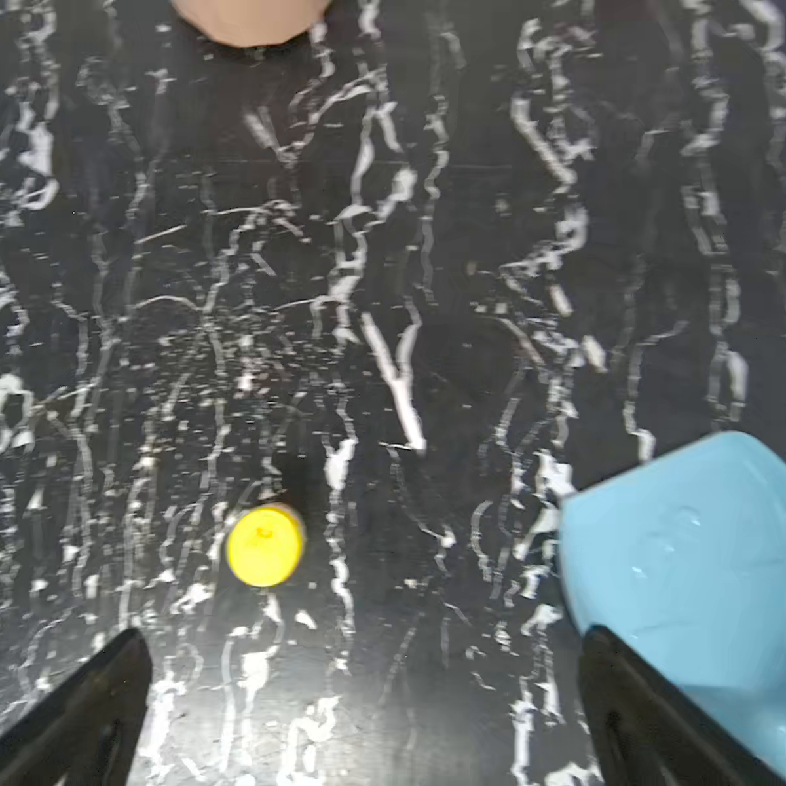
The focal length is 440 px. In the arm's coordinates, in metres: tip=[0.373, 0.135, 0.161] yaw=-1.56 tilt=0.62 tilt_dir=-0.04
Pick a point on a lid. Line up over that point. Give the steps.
Lid: at (266, 543)
Spot straight below the gripper: (359, 544)
Gap right in the picture: about -0.043 m
Gap up in the picture: about 0.005 m
Picture right, in the arm's axes = (cos(yaw), sin(yaw)) = (cos(-1.56), sin(-1.56)) = (0.011, -1.000)
Picture up, in the arm's axes = (-sin(yaw), cos(yaw)) = (1.000, 0.011)
Move = gap right * picture right + gap up * picture up = -0.043 * (0.011, -1.000) + 0.005 * (1.000, 0.011) = (0.005, 0.043) m
Goal = tip + move = (0.373, 0.135) + (0.005, 0.043) = (0.378, 0.178) m
Distance to move = sqrt(0.005^2 + 0.043^2) = 0.043 m
Lined up already (within 0.02 m)? 0.043 >= 0.02, so no
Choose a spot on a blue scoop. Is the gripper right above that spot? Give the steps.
Blue scoop: at (710, 559)
Spot straight below the gripper: (359, 544)
Gap right in the picture: about 0.191 m
Gap up in the picture: about -0.005 m
Picture right, in the arm's axes = (cos(yaw), sin(yaw)) = (cos(-1.56), sin(-1.56)) = (0.011, -1.000)
Picture up, in the arm's axes = (-sin(yaw), cos(yaw)) = (1.000, 0.011)
Move = gap right * picture right + gap up * picture up = 0.191 * (0.011, -1.000) + (-0.005) * (1.000, 0.011) = (-0.003, -0.191) m
Goal = tip + move = (0.373, 0.135) + (-0.003, -0.191) = (0.370, -0.056) m
Distance to move = sqrt((-0.003)^2 + (-0.191)^2) = 0.191 m
Lined up (within 0.02 m)? 0.191 >= 0.02, so no
